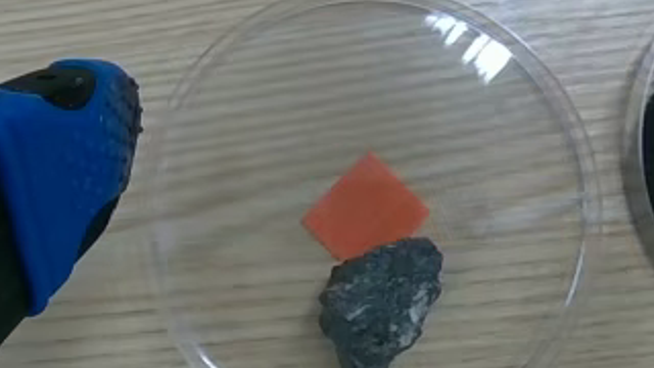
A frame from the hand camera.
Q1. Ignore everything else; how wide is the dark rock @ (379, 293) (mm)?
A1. The breadth of the dark rock @ (379, 293) is about 24 millimeters.

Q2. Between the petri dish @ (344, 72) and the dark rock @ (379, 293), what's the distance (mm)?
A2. The vector from the petri dish @ (344, 72) to the dark rock @ (379, 293) has a length of 49 millimeters.

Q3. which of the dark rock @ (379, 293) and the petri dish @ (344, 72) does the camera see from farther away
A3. Looking at the dark rock @ (379, 293) and the petri dish @ (344, 72), the one further back is the petri dish.

